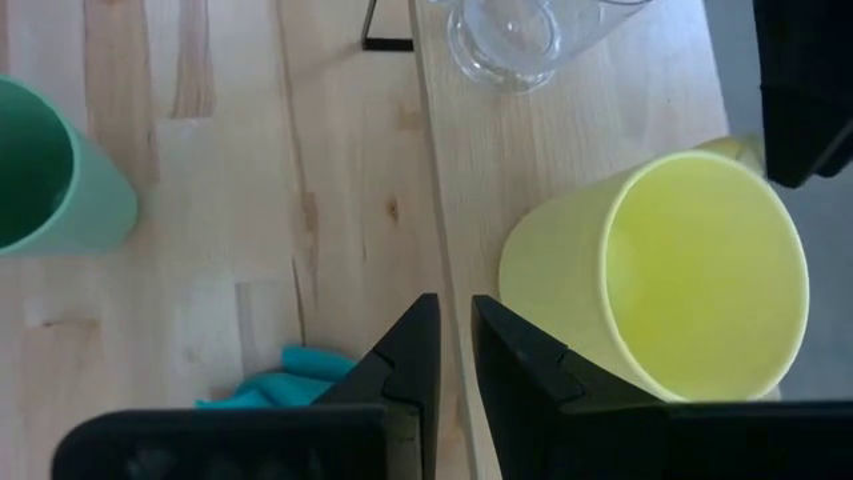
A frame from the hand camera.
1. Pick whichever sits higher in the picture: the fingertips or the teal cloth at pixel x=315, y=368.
The fingertips.
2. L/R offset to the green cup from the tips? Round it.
18 cm left.
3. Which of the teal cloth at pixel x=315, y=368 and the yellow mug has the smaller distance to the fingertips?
The yellow mug.
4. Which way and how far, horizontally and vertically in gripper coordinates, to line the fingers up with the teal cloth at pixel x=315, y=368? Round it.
9 cm left, then 14 cm down.
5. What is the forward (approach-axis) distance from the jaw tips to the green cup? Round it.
10 cm.
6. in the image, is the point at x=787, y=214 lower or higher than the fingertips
Higher.
